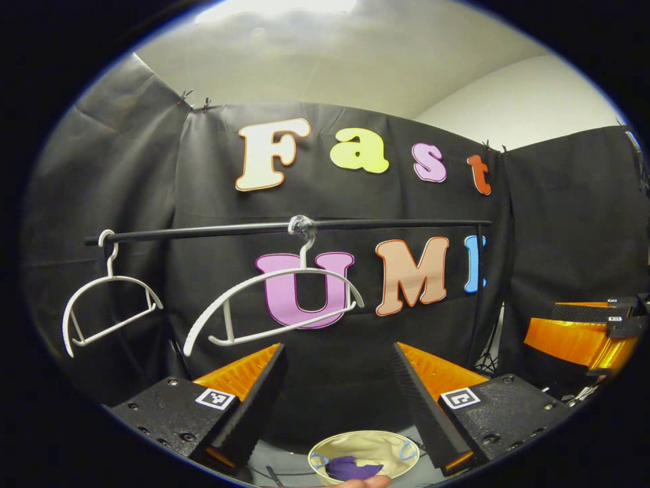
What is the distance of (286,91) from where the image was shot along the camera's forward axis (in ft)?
5.00

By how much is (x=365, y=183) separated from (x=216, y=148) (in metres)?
0.58

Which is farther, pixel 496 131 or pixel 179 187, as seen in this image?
pixel 496 131

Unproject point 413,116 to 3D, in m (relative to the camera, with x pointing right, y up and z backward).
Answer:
(0.935, 1.603, -1.842)

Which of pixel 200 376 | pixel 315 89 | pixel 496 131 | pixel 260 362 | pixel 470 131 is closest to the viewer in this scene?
pixel 260 362

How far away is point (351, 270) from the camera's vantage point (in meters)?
0.68

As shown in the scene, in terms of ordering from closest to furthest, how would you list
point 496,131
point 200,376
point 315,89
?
point 200,376, point 496,131, point 315,89

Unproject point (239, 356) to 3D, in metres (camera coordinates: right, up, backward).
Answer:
(-0.285, -0.407, -0.575)

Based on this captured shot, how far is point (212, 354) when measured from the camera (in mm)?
559

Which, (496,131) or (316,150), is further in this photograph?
(496,131)

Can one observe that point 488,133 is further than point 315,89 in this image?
No

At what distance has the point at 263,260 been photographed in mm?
639

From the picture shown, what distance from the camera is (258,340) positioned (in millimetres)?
596

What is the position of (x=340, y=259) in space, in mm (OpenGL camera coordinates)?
(47, -56, -671)

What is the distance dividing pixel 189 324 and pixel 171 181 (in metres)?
0.55

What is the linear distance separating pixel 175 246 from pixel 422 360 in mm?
741

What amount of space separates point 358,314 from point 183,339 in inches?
23.87

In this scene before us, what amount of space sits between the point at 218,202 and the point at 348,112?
0.67 metres

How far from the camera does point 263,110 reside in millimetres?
716

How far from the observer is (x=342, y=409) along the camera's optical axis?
0.59m

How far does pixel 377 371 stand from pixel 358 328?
225mm

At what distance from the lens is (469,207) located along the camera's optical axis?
792mm

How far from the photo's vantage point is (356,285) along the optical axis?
26.42 inches
